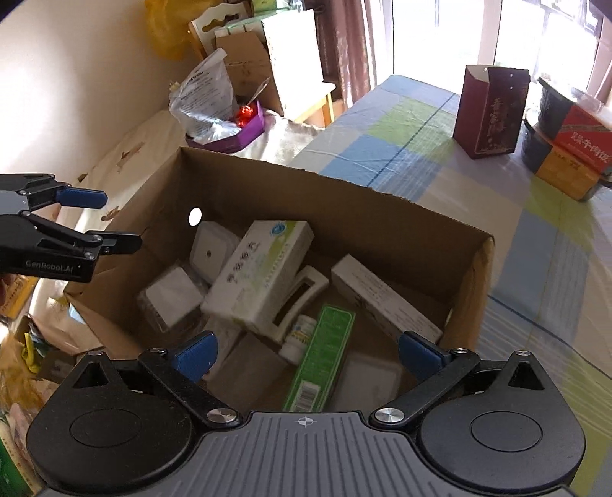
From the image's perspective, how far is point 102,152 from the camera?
43.91 inches

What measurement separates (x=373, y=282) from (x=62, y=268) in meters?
0.256

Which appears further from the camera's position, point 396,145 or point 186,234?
point 396,145

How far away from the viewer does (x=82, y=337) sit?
0.590 m

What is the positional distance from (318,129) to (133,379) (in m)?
0.950

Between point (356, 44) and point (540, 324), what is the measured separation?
1.463m

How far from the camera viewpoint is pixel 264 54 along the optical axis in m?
0.809

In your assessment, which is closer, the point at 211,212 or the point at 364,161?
the point at 211,212

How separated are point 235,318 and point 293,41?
1131 mm

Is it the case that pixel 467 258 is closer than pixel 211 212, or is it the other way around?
pixel 467 258

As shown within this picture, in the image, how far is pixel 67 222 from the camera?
0.911 metres

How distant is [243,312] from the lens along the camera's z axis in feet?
0.775

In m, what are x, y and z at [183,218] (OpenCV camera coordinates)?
(-0.151, -0.059, 0.332)

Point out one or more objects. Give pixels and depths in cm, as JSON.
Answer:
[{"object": "checked tablecloth", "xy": [440, 160], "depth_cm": 39.1}, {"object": "open cardboard box", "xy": [469, 283], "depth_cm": 19.7}]

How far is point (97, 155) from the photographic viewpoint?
1.102 metres

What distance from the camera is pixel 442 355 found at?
0.093 m

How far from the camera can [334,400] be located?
0.827 ft

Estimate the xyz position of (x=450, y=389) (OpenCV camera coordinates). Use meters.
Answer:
(0.041, 0.035, 0.067)
